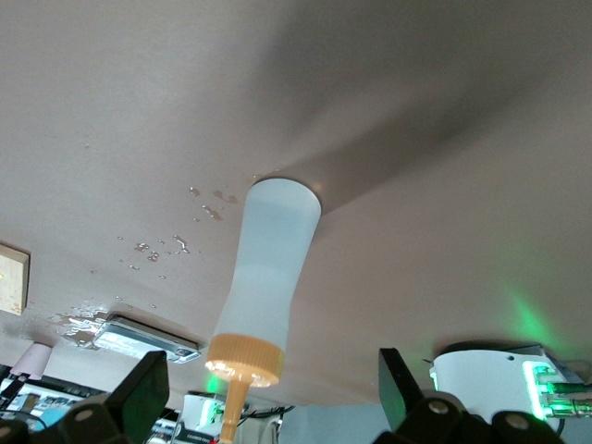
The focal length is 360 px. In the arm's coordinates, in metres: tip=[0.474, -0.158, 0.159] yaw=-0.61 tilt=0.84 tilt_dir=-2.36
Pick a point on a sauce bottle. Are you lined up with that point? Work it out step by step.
Sauce bottle: at (268, 277)
Spot straight below the gripper: (324, 125)
Error right in the picture ≈ -0.025 m
Error up in the picture ≈ -0.070 m
Picture right, in the arm's axes = (cos(yaw), sin(yaw)) = (cos(-0.61), sin(-0.61)) = (0.820, -0.573)
Picture up, in the arm's axes = (-sin(yaw), cos(yaw)) = (0.573, 0.820)
Move = error right · picture right + error up · picture up = -0.025 · (0.820, -0.573) + (-0.070) · (0.573, 0.820) = (-0.061, -0.043) m
New position = tip + move = (0.474, -0.158) + (-0.061, -0.043) = (0.413, -0.201) m
Distance to move = √((-0.061)² + (-0.043)²) = 0.075 m
Lined up (within 0.02 m)? 0.075 ≥ 0.02, so no
